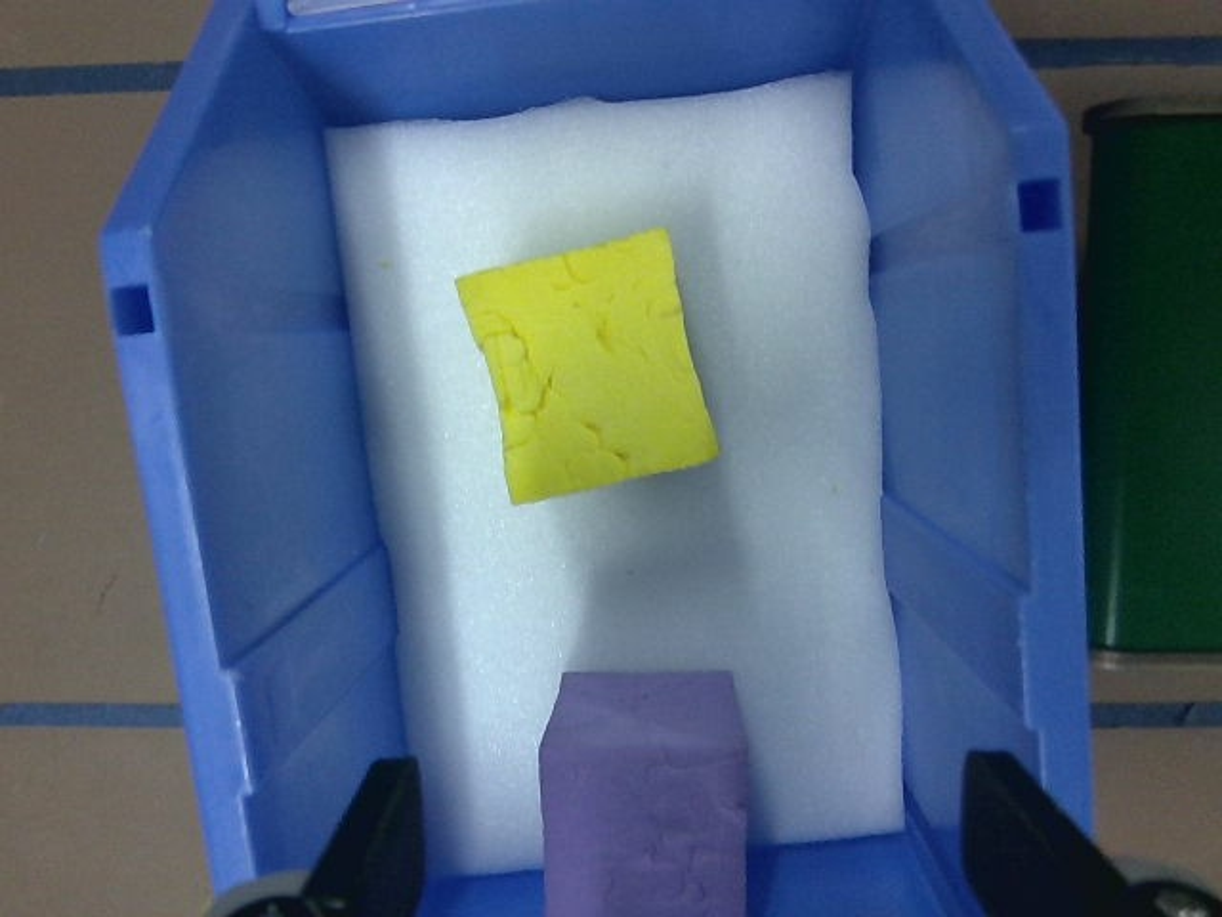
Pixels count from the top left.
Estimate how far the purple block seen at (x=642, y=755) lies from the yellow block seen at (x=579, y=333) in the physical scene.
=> 0.118 m
